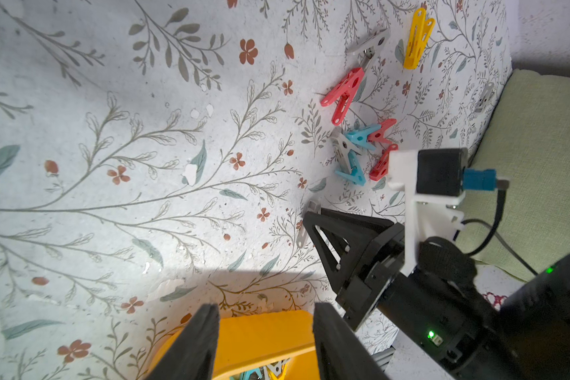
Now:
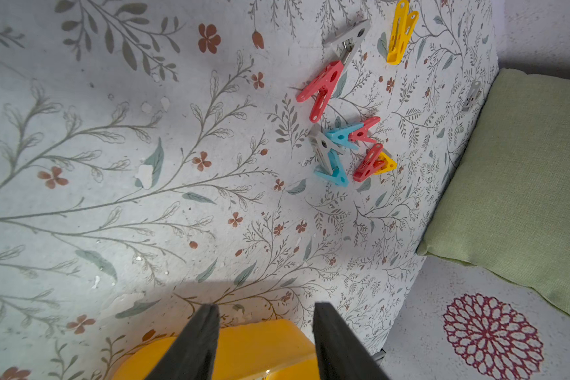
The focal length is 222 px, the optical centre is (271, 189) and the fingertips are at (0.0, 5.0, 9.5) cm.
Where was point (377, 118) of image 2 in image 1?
[393, 120]
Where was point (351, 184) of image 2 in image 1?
[367, 182]
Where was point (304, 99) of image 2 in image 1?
[328, 104]
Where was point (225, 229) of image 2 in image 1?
[254, 223]
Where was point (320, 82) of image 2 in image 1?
[343, 88]
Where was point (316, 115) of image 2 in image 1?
[338, 118]
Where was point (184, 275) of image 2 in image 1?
[218, 265]
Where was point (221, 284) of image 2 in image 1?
[249, 274]
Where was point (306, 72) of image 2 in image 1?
[330, 79]
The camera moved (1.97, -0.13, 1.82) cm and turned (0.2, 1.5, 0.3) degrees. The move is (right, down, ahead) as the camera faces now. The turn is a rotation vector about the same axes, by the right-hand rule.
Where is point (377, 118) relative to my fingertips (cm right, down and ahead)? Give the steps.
Same point in image 1: (393, 120)
Lens distortion: small
Without the rotation = (393, 120) rotated by (-0.2, -1.5, -0.3) degrees = (385, 121)
Shift in x = 385 - 377 = 8 px, too small to triangulate
Depth ≈ 27.1 cm
Right of the camera ≈ 12.9 cm
Down from the camera ≈ -8.2 cm
Offset = (right, down, depth) - fingertips = (12.9, -8.2, 27.1) - (0.0, 5.0, 9.5) = (12.9, -13.2, 17.6) cm
Between the fingers? no
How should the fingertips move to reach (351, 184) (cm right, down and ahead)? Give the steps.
Same point in image 1: (367, 182)
Lens distortion: small
Without the rotation = (367, 182) rotated by (-0.2, -1.5, -0.3) degrees = (360, 182)
Shift in x = 360 - 351 = 9 px, too small to triangulate
Depth ≈ 29.9 cm
Right of the camera = (x - centre x) · depth / focal length = (351 - 271) · 29.9 / 222 = 10.8 cm
Down from the camera = (y - centre y) · depth / focal length = (184 - 189) · 29.9 / 222 = -0.7 cm
Offset = (right, down, depth) - fingertips = (10.8, -0.7, 29.9) - (0.0, 5.0, 9.5) = (10.8, -5.7, 20.4) cm
Between the fingers? no
